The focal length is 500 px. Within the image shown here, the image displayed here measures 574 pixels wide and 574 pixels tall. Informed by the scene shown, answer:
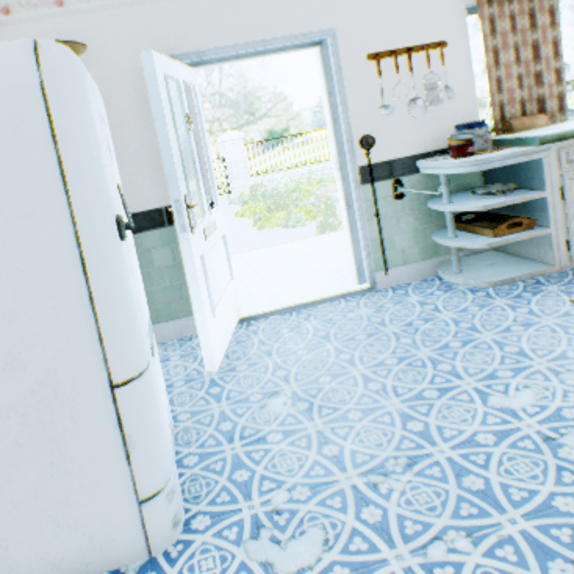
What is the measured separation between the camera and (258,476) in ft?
8.19

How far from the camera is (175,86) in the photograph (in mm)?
3293

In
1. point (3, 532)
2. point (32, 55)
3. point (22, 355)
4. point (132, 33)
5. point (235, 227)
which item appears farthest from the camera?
point (235, 227)

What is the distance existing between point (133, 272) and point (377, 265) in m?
2.91

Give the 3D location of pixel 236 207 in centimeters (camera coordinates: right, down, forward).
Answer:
(-166, -263, 1591)

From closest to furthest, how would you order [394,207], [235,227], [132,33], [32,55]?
[32,55]
[132,33]
[394,207]
[235,227]

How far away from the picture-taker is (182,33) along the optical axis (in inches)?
144

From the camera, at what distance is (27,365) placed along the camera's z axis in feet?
5.87

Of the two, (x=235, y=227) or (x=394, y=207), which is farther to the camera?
(x=235, y=227)

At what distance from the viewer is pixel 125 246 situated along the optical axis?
1.97 m

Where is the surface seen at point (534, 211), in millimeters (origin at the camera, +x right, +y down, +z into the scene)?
(1938, -639, 4244)

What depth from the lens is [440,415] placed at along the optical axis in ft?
9.10

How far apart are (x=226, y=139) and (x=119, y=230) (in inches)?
656

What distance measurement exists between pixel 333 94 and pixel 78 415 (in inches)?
132

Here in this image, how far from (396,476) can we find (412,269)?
2.61 metres

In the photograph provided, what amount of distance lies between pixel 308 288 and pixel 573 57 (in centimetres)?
7577

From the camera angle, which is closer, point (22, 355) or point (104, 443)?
point (22, 355)

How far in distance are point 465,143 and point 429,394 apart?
2.06m

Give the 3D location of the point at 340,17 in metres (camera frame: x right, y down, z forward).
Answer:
(0.45, -2.26, 3.98)

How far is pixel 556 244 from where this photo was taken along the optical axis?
13.8ft

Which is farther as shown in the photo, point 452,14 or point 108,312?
point 452,14

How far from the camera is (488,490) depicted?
2.26m

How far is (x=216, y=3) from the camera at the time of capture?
12.0 ft
